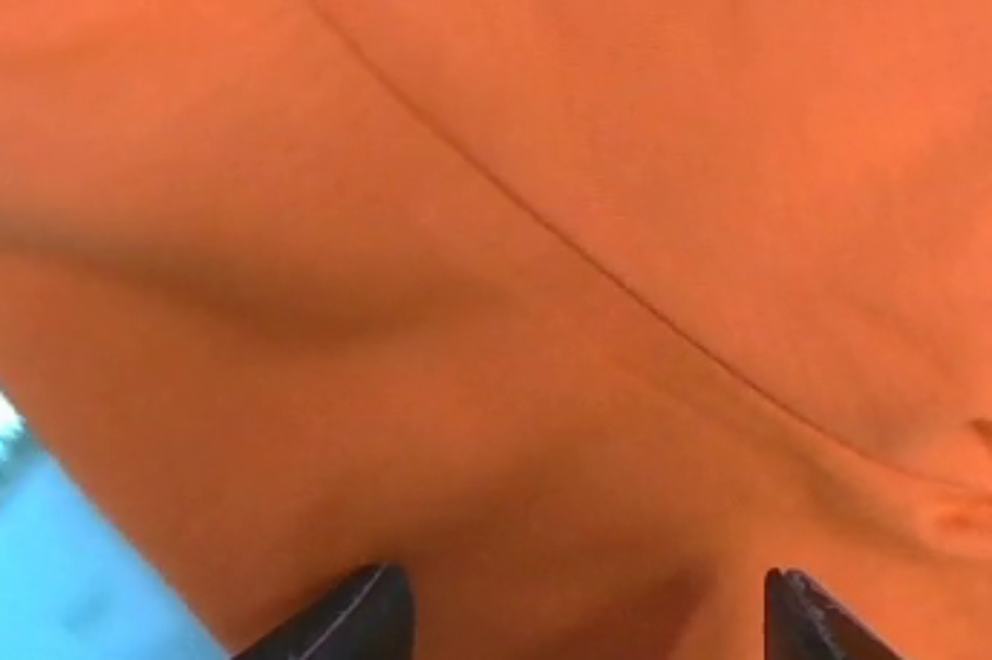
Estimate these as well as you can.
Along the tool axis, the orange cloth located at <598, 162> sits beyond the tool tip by 4.3 cm.
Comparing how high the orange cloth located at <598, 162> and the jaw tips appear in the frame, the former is higher.
